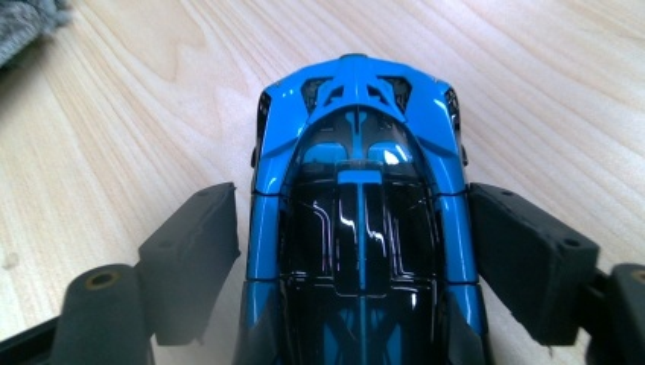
Q: Find the real distance, not the image one, between the blue toy car at [358, 189] and the spot at [365, 283]. Round it. Use a full sentence.
A: The direct distance between the blue toy car at [358, 189] and the spot at [365, 283] works out to 2 cm.
Q: Please tell me the depth of the spot at [286, 46] as seen from the camera. Round it. Use a full sentence.
A: The spot at [286, 46] lies at roughly 16 cm from the camera.
Q: The spot at [209, 196] and the spot at [612, 53]: distance? Round it. Use a full sentence.
A: The spot at [209, 196] and the spot at [612, 53] are 17 cm apart.
Q: Give the 3D distance separating the spot at [352, 136] and the spot at [486, 225]. Round it. Use a full sentence.
A: The straight-line distance between the spot at [352, 136] and the spot at [486, 225] is 4 cm.
Q: Let me know whether the blue toy car at [358, 189] is farther from the camera than 16 cm. Yes or no?
A: No.
